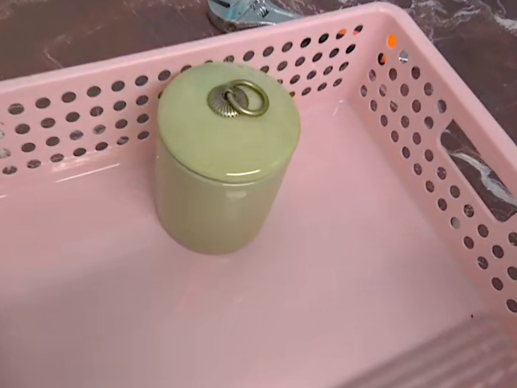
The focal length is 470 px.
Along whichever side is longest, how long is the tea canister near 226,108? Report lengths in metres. Around 0.109 m, longest side.
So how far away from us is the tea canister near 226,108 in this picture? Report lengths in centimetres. Roughly 24.8 cm.
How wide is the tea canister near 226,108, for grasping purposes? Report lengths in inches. It measures about 2.7 in.
